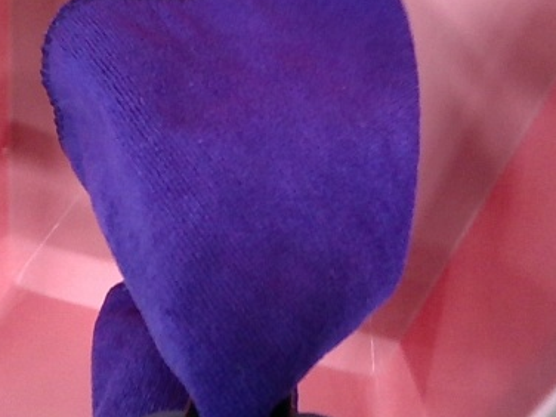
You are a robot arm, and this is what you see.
1. What's the spatial distance between the spot at pixel (342, 317) and the spot at pixel (101, 170)?
(A) 0.12m
(B) 0.07m
(B) 0.07m
2. What's the spatial distance between the spot at pixel (144, 52) and the spot at pixel (448, 212)?
(A) 0.08m
(B) 0.35m
(C) 0.17m
(D) 0.04m
(C) 0.17m
3. What's the spatial distance between the spot at pixel (246, 164) and the spot at pixel (337, 58)?
(A) 0.31m
(B) 0.10m
(C) 0.18m
(D) 0.06m
(D) 0.06m
4. Estimate the distance from the camera to the spot at pixel (246, 164).
(A) 0.09m
(B) 0.05m
(C) 0.03m
(D) 0.15m
(D) 0.15m
